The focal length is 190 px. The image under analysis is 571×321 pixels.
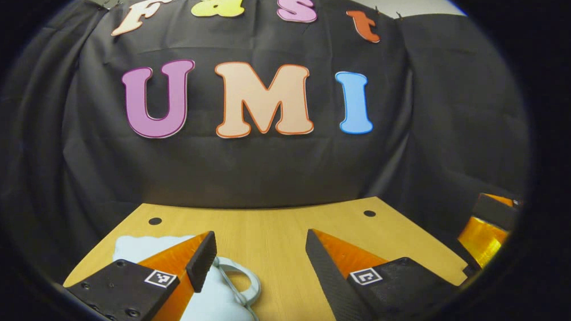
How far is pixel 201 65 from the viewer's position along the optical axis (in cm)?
49.8

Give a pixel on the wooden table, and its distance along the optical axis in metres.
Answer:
(283,221), 0.609 metres

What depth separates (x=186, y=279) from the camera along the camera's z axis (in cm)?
6.5

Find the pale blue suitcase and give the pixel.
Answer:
(215, 312)

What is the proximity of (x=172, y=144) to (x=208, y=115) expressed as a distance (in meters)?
0.175

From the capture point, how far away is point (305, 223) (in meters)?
0.600

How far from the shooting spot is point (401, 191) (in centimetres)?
80.3

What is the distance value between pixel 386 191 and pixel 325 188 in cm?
34.8

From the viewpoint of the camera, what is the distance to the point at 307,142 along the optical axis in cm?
63.8

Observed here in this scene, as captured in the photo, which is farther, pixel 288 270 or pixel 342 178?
pixel 342 178

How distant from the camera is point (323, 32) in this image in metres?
0.566

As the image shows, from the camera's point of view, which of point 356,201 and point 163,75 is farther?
point 356,201

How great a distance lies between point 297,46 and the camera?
557 mm

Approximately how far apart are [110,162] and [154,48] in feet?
1.875

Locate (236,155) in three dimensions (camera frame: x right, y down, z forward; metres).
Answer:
(-0.167, -0.017, 0.599)

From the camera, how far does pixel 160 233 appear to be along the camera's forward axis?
45.9 centimetres

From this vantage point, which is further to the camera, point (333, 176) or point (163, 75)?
point (333, 176)

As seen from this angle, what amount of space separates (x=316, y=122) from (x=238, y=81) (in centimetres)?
31.3

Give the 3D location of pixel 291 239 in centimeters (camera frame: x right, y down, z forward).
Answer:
(2.4, 27.4, 51.1)
